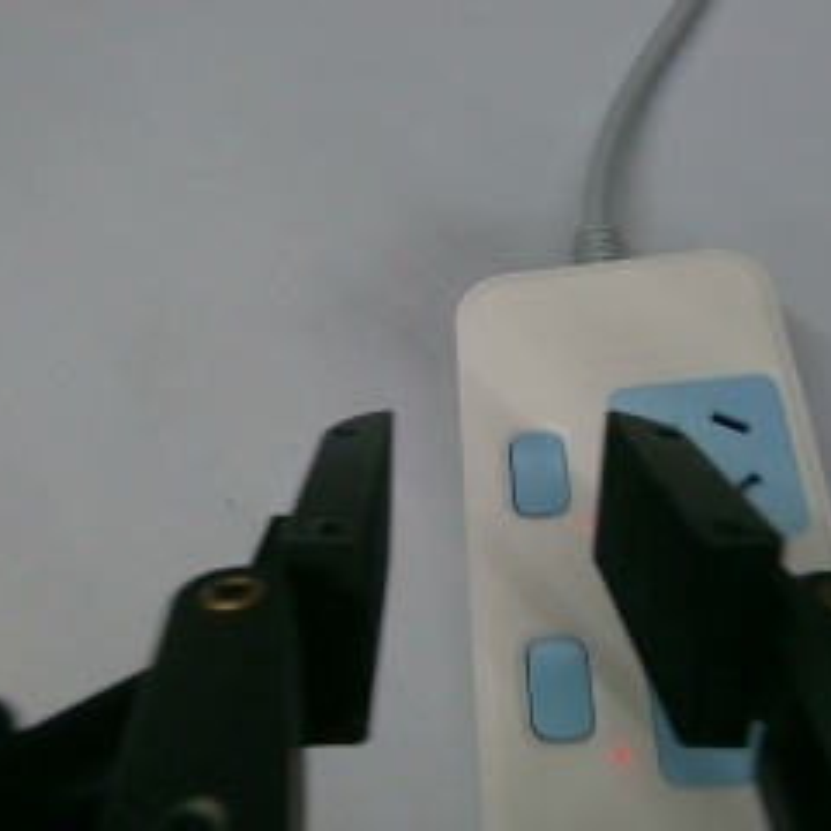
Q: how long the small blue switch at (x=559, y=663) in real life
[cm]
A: Roughly 1.8 cm at its longest.
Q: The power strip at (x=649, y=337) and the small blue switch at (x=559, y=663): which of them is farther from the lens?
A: I think the power strip.
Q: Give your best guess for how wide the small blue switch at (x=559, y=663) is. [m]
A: I'd say 0.011 m.
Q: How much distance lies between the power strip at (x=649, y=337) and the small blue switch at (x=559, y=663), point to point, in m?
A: My estimate is 0.071 m.
